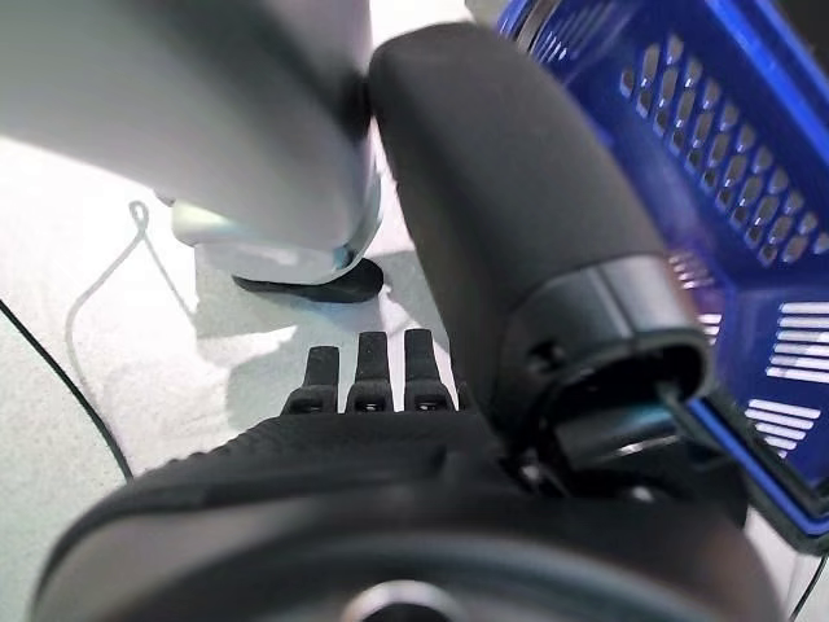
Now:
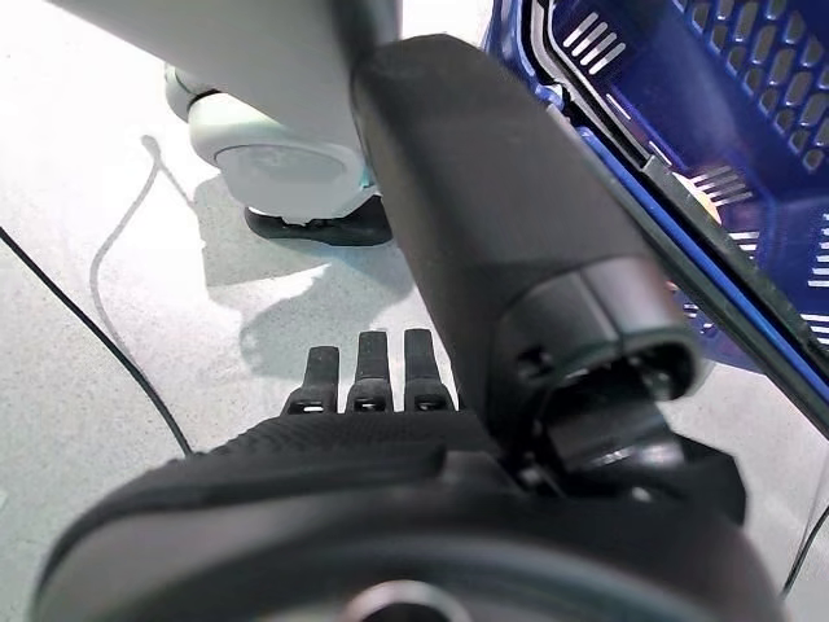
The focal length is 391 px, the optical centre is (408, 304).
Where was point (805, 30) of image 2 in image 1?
[755, 140]
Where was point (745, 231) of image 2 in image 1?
[709, 314]
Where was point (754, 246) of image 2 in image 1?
[716, 330]
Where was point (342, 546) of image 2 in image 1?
on the gripper
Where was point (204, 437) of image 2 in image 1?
hidden
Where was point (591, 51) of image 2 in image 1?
hidden
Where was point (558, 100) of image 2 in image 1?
hidden
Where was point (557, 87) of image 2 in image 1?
hidden
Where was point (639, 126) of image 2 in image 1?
hidden
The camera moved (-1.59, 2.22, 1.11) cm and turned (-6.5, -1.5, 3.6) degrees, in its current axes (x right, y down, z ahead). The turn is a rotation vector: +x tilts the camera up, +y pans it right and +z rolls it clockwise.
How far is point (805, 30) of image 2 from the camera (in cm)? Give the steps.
Same point in image 1: (755, 140)
Lens distortion: too large to triangulate
Estimated depth ≈ 32.8 cm
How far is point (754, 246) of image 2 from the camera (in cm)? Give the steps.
Same point in image 1: (716, 330)
Lens distortion: small
Without the rotation = (716, 330) rotated by (6.5, 1.5, -3.6) degrees = (733, 266)
Parallax in x = 733 - 754 = -21 px
Pixels from centre = 733 - 408 = 325 px
Depth = (focal length × move right - pixels from centre × move ahead) / parallax = (391 × (-1.59) - 325 × 1.11) / (-21) = (-621.69 - 360.75) / (-21) = -982.44 / (-21) = 46.8 cm
